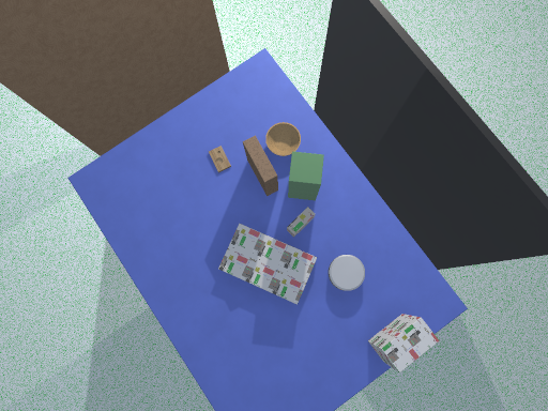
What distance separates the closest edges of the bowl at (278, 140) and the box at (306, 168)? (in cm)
3.4 cm.
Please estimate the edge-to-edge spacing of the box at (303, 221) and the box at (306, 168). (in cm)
2.7 cm.
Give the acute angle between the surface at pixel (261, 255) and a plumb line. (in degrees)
90°.
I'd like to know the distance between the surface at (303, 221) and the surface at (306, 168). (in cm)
15.2 cm.
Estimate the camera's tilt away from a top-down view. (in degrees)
11°.
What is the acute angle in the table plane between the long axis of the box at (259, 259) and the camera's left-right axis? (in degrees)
24°.
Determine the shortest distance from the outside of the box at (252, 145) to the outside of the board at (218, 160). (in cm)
4.4 cm.
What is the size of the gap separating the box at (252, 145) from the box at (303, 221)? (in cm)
8.7 cm.
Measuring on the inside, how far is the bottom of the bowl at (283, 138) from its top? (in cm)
3.1 cm.
